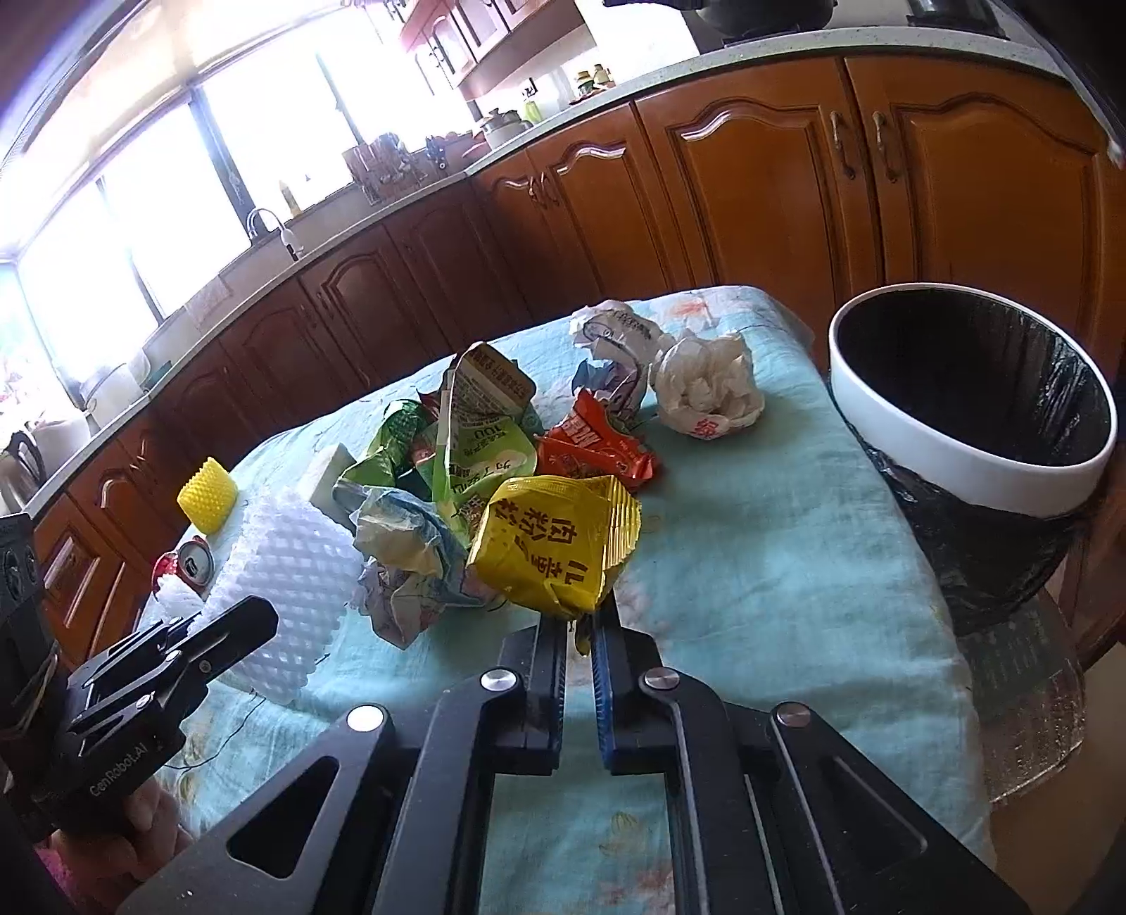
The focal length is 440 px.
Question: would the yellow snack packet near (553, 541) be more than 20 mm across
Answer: yep

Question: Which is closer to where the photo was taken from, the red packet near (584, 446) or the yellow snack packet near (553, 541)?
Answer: yellow snack packet

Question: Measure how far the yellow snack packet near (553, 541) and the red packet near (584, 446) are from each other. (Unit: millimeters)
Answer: 100

